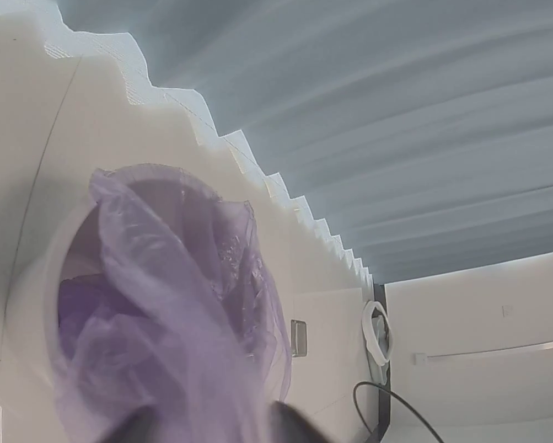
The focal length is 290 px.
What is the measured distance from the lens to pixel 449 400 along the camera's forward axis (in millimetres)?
1633

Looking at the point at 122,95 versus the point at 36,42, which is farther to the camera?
the point at 122,95

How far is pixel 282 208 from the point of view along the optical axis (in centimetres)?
99.2

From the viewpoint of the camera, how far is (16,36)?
305 millimetres

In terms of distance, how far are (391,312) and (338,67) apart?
190.1 centimetres

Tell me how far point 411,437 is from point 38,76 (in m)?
2.282

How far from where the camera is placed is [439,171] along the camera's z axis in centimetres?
89.4

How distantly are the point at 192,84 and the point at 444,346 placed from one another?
7.010 ft

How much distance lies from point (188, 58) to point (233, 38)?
93 millimetres

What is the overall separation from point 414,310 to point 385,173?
1.457 m

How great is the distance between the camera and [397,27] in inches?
19.85

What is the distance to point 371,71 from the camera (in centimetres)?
56.1

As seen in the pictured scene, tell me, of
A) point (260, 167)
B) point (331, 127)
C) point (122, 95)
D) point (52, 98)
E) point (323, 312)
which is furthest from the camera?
point (323, 312)

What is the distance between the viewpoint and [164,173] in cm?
21.3

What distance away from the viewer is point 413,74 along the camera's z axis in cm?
61.1

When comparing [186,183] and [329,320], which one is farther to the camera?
[329,320]

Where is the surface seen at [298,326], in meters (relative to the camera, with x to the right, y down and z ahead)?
(0.080, 0.336, 0.897)

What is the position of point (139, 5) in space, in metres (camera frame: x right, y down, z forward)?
(-0.221, -0.403, 0.417)

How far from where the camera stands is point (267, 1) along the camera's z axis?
418 mm

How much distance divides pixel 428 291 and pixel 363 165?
1.504 m

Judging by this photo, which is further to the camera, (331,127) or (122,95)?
(331,127)

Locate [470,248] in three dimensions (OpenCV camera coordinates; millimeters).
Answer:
(1122, 122, 1539)

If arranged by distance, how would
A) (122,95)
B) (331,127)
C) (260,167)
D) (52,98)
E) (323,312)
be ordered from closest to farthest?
(52,98), (122,95), (331,127), (260,167), (323,312)
